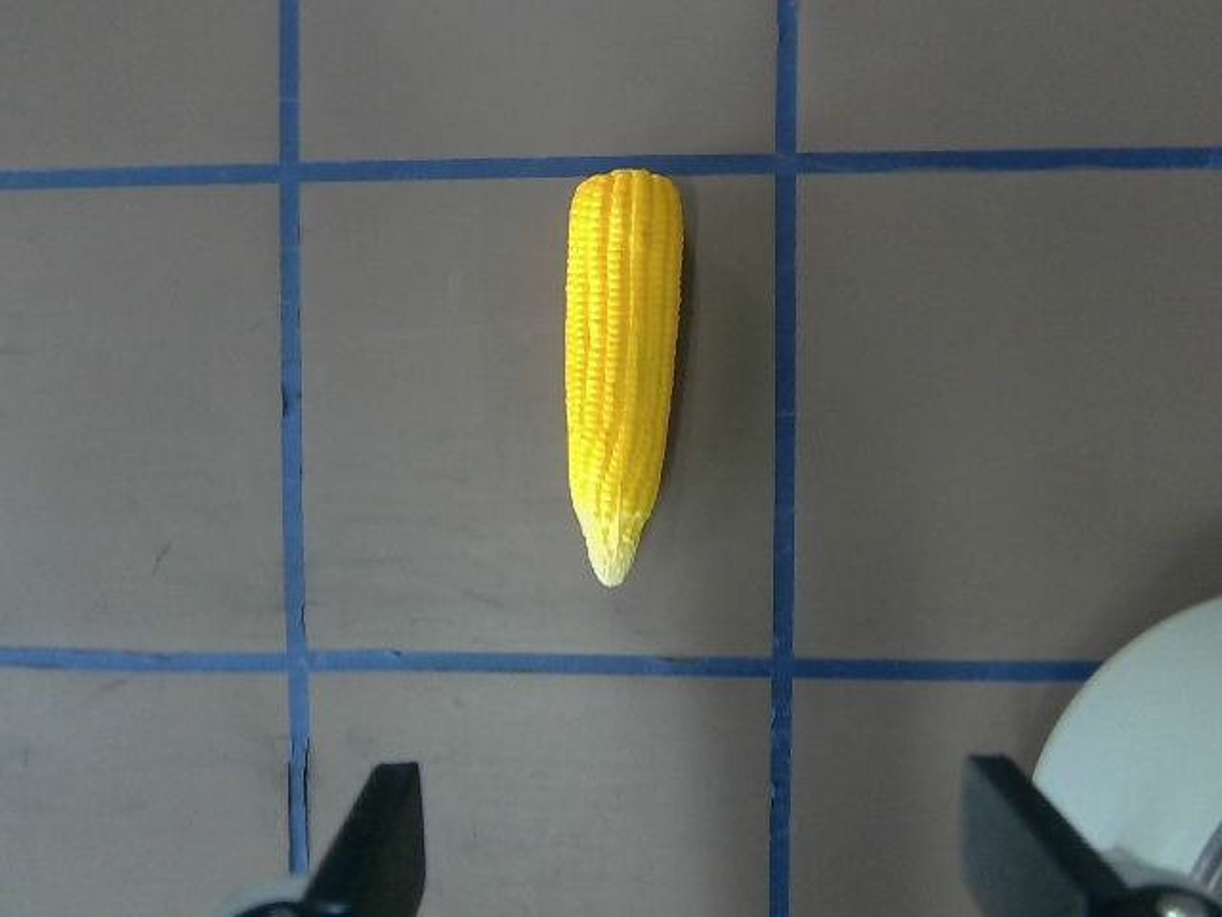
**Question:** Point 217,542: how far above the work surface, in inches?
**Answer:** roughly 0.0 inches

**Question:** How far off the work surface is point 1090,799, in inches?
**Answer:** roughly 3.6 inches

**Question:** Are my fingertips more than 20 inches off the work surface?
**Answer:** no

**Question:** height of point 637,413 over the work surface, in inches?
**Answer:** roughly 1.4 inches

